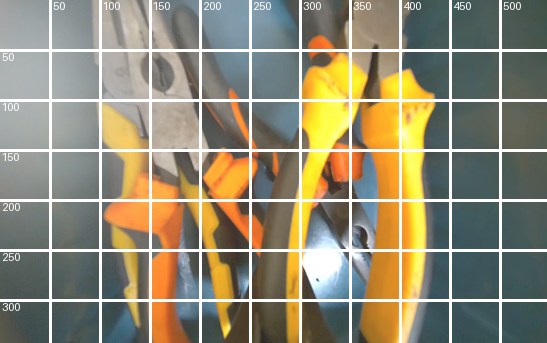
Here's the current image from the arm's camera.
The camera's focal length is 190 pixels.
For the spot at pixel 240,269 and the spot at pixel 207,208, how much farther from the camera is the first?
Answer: 2.5 centimetres.
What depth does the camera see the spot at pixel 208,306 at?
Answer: 11.0 centimetres.
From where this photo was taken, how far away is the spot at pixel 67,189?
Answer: 8.3 centimetres.
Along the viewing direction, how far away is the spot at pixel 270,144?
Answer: 7.8 centimetres.
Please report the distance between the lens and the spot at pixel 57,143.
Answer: 7.9 centimetres.
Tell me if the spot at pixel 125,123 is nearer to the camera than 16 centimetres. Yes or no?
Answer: Yes.
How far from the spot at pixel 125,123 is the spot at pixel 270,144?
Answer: 5.6 centimetres.
